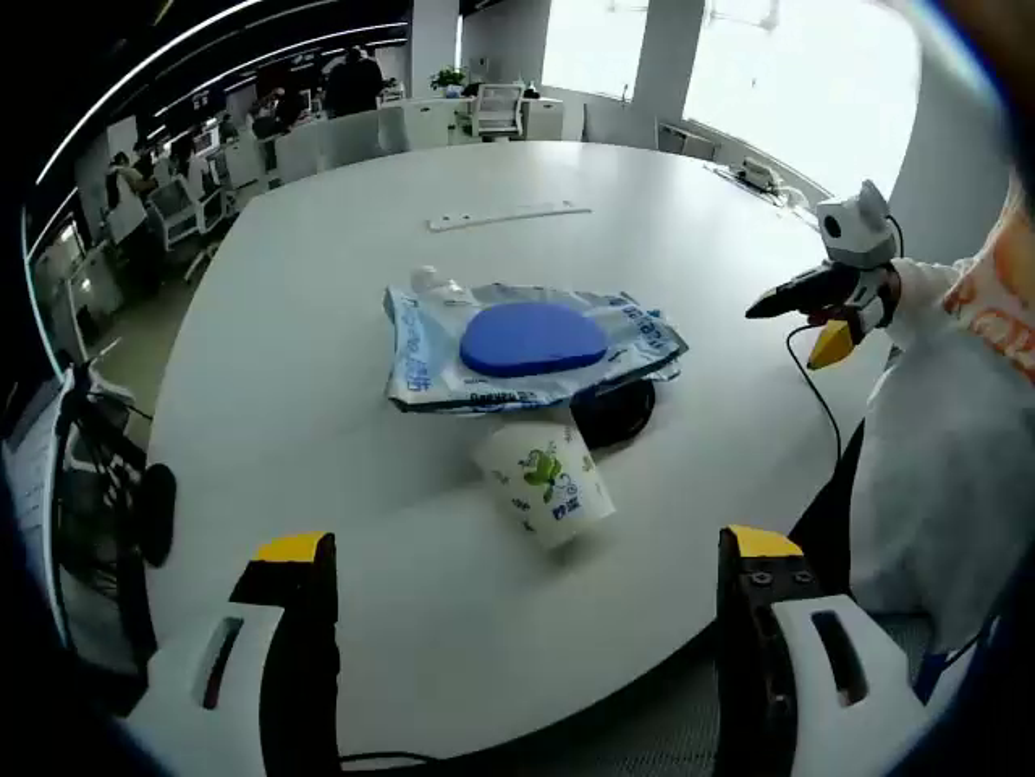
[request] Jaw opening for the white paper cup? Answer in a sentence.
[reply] Edge to edge, the white paper cup spans 6.2 centimeters.
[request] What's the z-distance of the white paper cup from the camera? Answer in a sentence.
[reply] The image puts the white paper cup at a depth of 19.5 centimeters.
